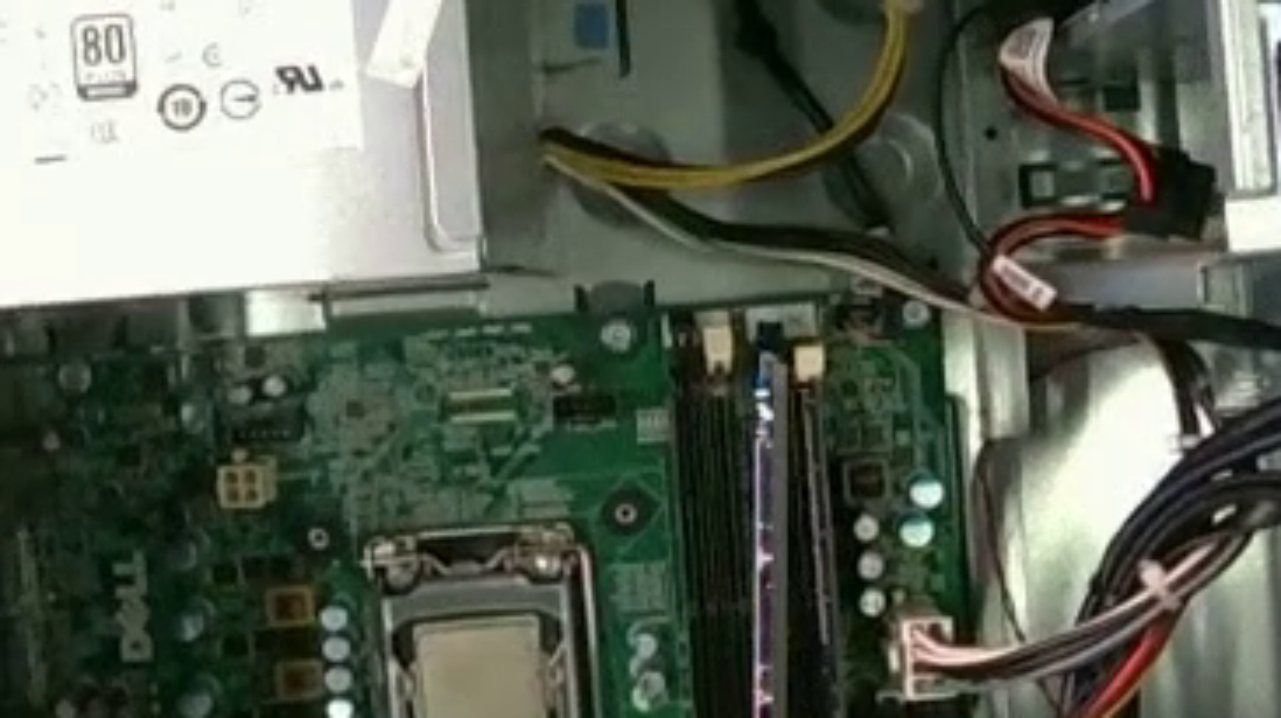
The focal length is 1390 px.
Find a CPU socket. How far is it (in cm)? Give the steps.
Location: (488, 611)
Edge pixels: (389, 673), (585, 661)
Span in pixels = √((585 − 389)² + (673 − 661)²) = 196 px
True span ≈ 4.7 cm
Depth = focal length × true span / span in pixels = 1390 × 4.7 / 196 = 33.3 cm
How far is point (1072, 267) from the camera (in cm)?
26.6
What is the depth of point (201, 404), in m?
0.34
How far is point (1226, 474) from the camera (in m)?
0.28
